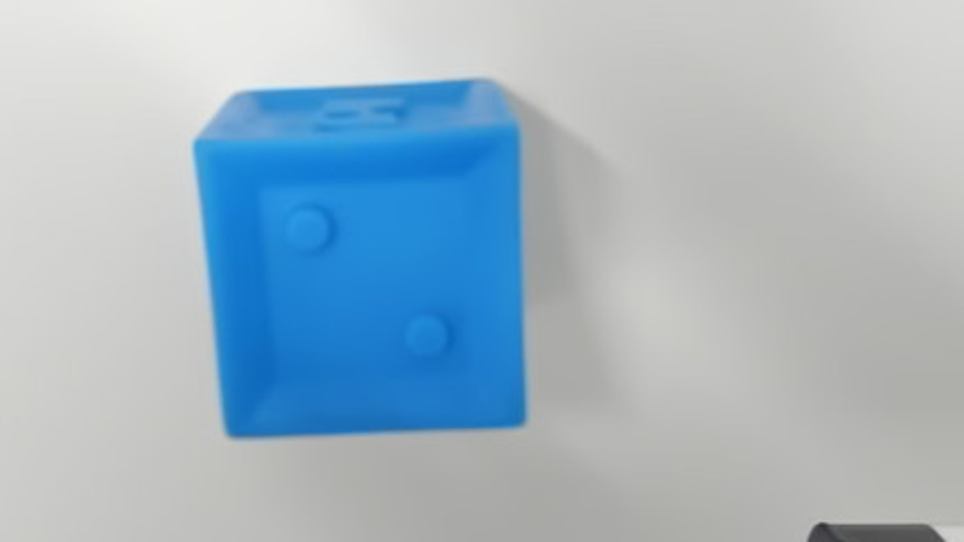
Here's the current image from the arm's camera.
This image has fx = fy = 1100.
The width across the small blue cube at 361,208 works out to 5.0 centimetres.
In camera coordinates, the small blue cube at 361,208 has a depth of 17.9 centimetres.
